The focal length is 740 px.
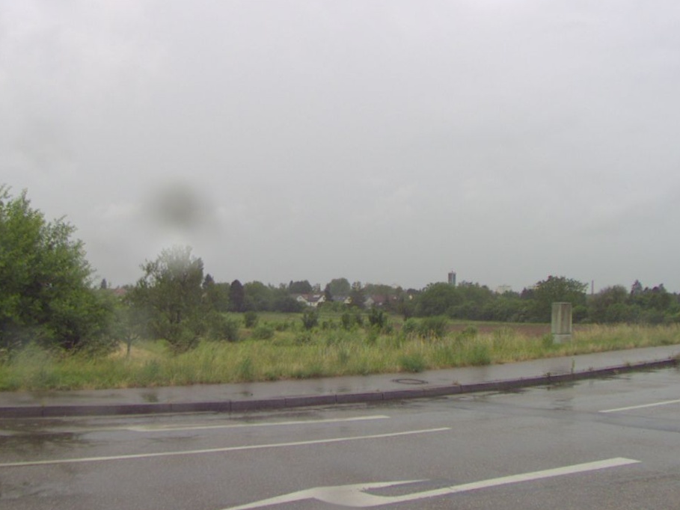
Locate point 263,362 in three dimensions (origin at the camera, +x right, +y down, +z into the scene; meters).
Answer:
(-1.63, 2.19, 15.58)

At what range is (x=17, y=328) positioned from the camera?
869 inches

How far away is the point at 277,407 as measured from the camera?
1212 cm

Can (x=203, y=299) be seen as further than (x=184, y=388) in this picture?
Yes

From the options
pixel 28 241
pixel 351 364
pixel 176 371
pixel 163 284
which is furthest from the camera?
pixel 163 284

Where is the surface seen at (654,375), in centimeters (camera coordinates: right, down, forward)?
(694, 264, 1814)

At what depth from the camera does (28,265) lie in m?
21.4

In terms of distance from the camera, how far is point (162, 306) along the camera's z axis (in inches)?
1858

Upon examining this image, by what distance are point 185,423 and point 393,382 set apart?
547cm

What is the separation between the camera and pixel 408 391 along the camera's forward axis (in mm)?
13887

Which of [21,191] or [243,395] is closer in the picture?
[243,395]

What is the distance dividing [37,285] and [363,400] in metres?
13.1

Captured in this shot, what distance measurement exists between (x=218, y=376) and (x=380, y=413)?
13.7ft

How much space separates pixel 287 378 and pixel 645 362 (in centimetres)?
1031

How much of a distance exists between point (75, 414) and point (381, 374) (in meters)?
7.03

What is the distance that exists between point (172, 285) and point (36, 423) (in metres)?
38.4

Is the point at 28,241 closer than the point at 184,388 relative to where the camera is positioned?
No

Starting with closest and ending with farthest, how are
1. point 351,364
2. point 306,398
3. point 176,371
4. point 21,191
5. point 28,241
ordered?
point 306,398 → point 176,371 → point 351,364 → point 28,241 → point 21,191

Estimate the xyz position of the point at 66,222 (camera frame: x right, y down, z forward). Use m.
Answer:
(-8.77, -1.05, 22.87)

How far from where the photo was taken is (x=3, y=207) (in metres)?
22.8

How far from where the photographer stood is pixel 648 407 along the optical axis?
1211 centimetres

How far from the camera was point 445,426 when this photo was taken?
9.87m

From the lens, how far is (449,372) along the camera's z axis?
16.4m
